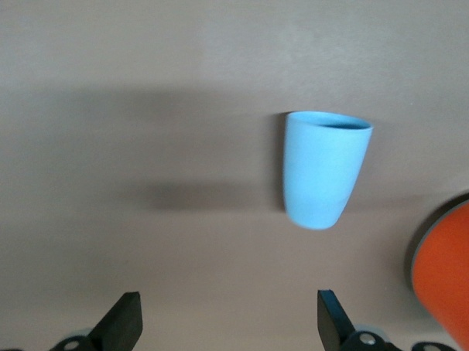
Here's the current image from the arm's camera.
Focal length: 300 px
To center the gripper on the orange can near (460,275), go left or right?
For the orange can near (460,275), it's right.
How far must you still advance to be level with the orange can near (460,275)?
0.118 meters forward.
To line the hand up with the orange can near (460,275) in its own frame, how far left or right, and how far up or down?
You'd move 0.217 meters right and 0.041 meters down.
